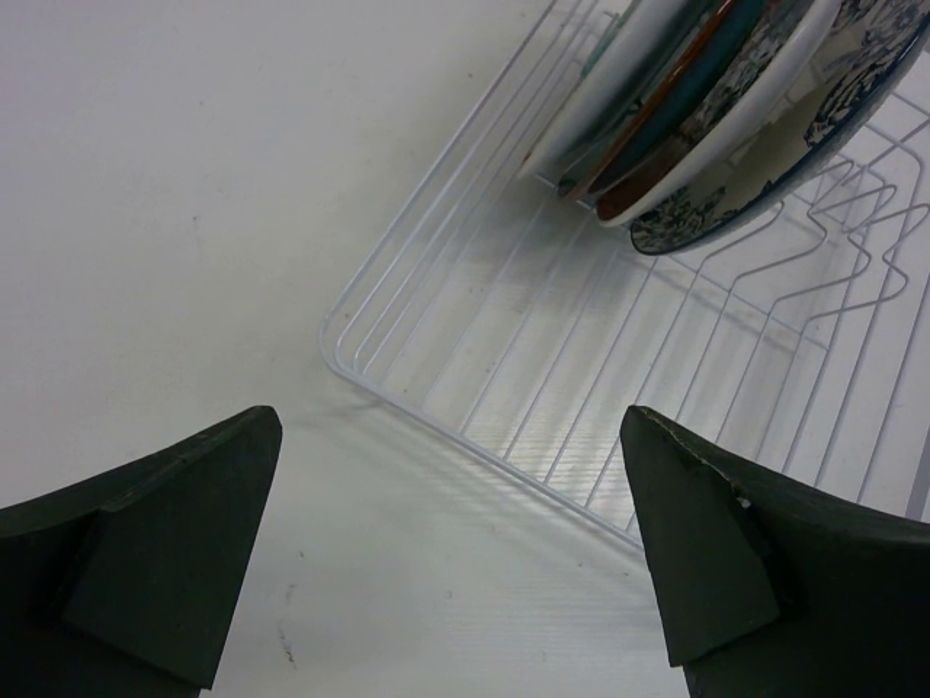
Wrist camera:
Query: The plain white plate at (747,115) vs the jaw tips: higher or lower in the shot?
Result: higher
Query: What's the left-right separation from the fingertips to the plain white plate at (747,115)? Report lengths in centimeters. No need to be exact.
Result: 13 to the right
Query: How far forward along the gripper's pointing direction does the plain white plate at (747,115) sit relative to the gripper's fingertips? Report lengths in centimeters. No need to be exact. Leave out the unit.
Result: 16
